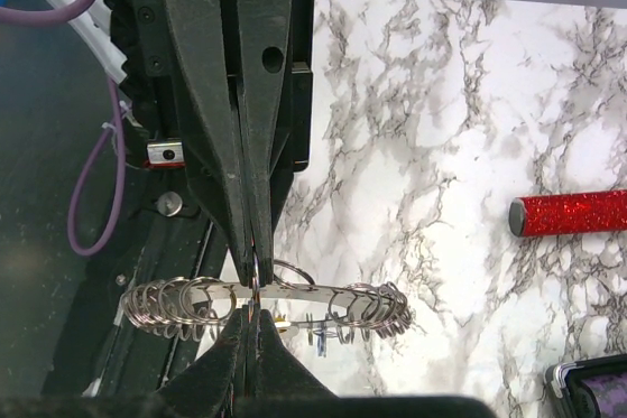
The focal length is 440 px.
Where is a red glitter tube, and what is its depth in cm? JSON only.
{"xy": [588, 212], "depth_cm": 40.3}
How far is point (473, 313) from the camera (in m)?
0.427
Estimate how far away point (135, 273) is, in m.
0.487
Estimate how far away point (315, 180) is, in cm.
49.1
